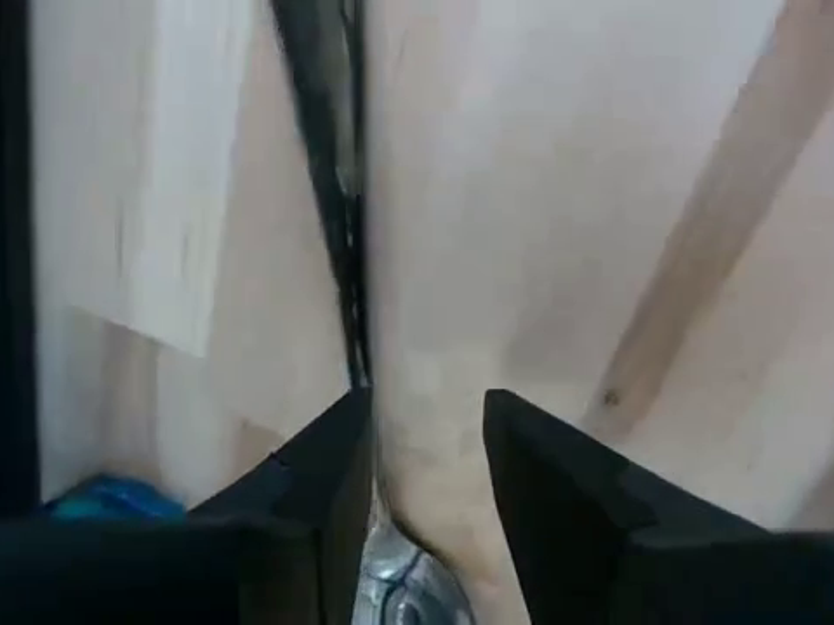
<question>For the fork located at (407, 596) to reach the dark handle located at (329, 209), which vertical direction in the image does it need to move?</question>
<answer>up</answer>
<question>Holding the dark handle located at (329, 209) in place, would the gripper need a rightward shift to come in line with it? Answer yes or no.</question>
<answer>No.</answer>
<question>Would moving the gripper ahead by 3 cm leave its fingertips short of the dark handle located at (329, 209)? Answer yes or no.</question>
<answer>No.</answer>
